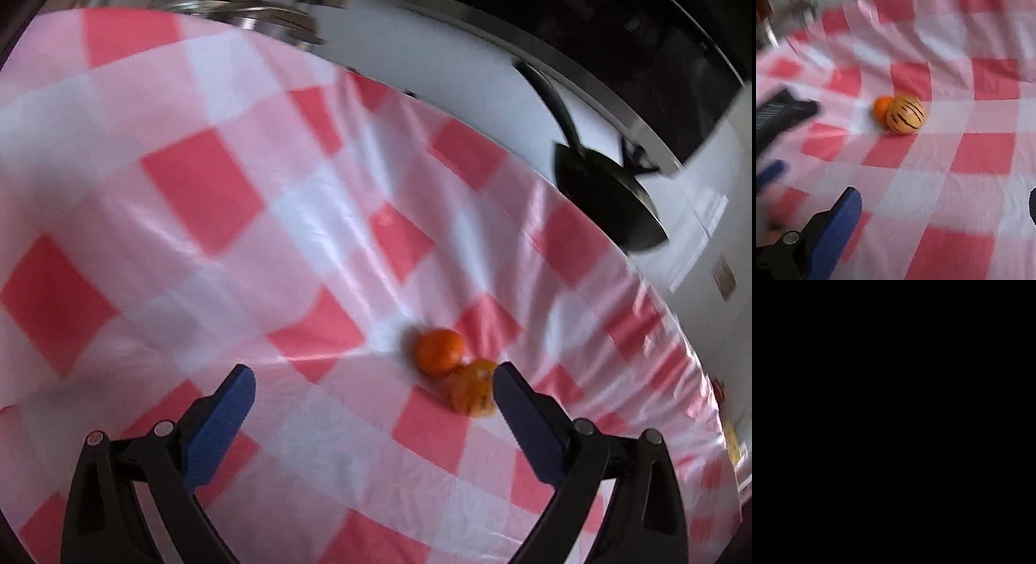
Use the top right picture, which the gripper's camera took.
Question: How much farther off is the spot at pixel (786, 7) than the spot at pixel (895, 26)? I need it in centimetres.
Answer: 54.7

Question: Estimate the camera's range to the plain fruit at (881, 106). I need it in centimetres.
Answer: 30.1

Question: Find the distance between the spot at pixel (887, 255) and the plain fruit at (881, 106). I need it in centimetres.
Answer: 18.7

Question: How far off is the spot at pixel (762, 135) from whoever took this picture? I need it in centimetres.
Answer: 14.2

Question: Estimate the true distance between the spot at pixel (887, 75) and the spot at pixel (786, 7). I need it in centimetres.
Answer: 83.3

Question: How far is the spot at pixel (995, 31) from me, looking through this camera? I need it in centimetres.
Answer: 21.5

